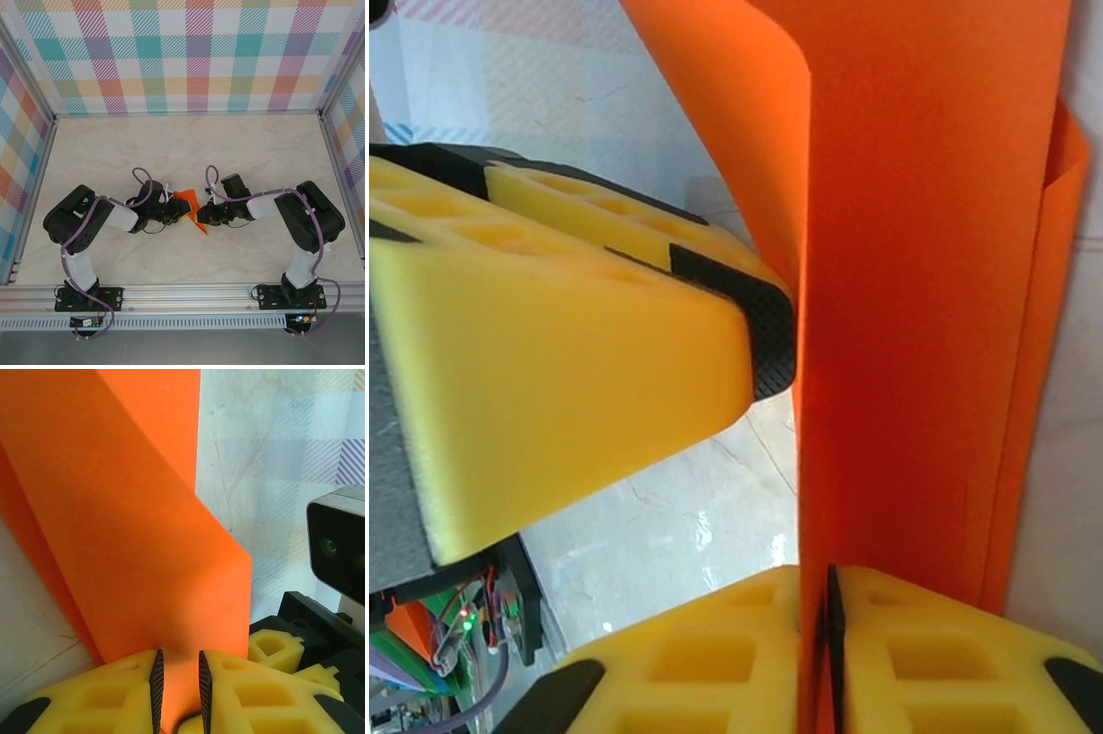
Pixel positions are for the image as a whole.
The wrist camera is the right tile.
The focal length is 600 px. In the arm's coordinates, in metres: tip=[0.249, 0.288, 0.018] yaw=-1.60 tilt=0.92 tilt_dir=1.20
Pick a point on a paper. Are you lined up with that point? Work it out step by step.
Paper: pixel (927, 306)
Where the gripper would land, going straight down: (868, 574)
Gap right in the picture ≈ 0.016 m
Gap up in the picture ≈ 0.045 m
Picture right, in the arm's axes = (cos(yaw), sin(yaw)) = (cos(-1.60), sin(-1.60)) = (-0.029, -1.000)
Picture up, in the arm's axes = (-sin(yaw), cos(yaw)) = (1.000, -0.029)
Move = gap right × picture right + gap up × picture up = 0.016 × (-0.029, -1.000) + 0.045 × (1.000, -0.029) = (0.045, -0.017) m
Target = tip + move = (0.249, 0.288) + (0.045, -0.017) = (0.294, 0.271) m
Distance to move = √(0.045² + (-0.017)²) = 0.048 m
Lined up (within 0.02 m)? 0.048 ≥ 0.02, so no
